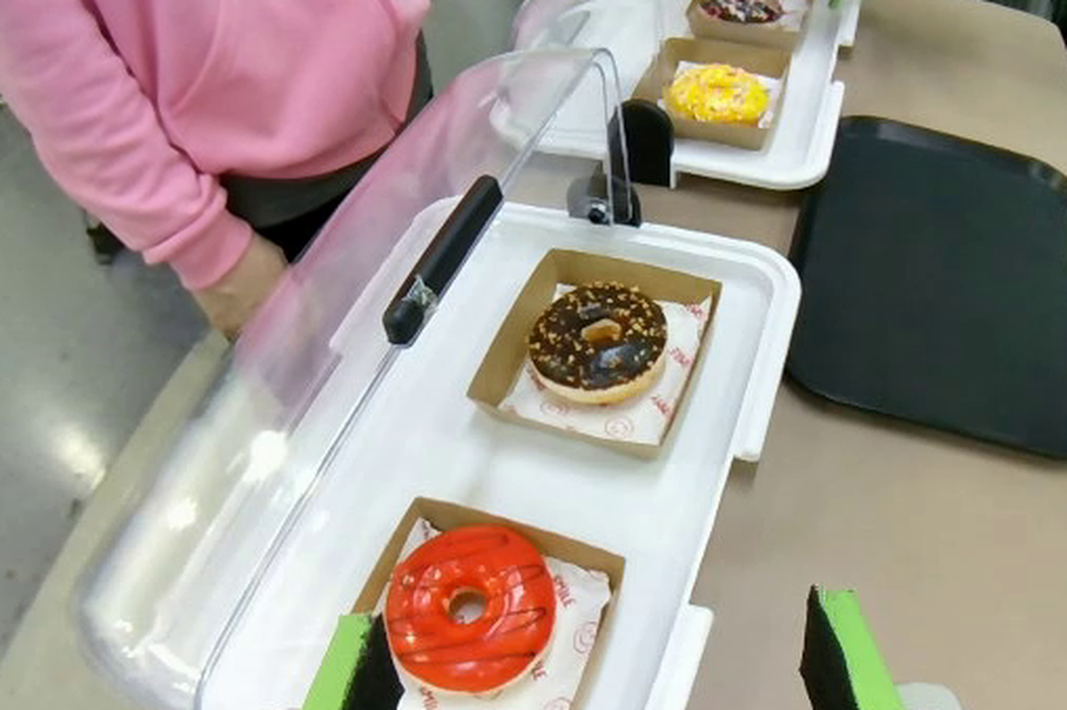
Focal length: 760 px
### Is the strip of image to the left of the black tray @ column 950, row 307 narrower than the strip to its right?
no

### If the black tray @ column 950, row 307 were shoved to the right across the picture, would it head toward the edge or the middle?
the edge

